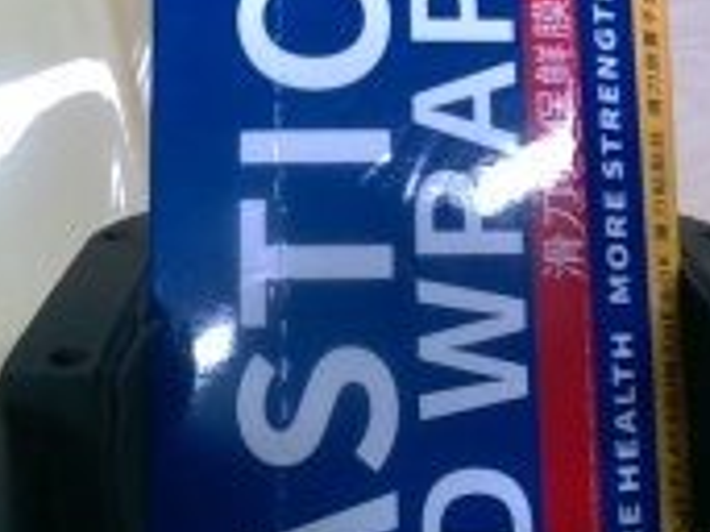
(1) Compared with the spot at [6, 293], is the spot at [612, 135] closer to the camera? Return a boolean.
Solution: True
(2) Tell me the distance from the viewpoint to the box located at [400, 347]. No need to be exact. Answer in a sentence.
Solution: The box located at [400, 347] is at a depth of 9 centimeters.
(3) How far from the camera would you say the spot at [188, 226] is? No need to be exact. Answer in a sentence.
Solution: The camera sees the spot at [188, 226] at a depth of 9 centimeters.
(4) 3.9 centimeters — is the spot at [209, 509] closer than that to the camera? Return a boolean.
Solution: False
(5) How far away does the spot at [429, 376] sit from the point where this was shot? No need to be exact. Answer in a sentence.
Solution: The spot at [429, 376] appears at a camera distance of 9 centimeters.
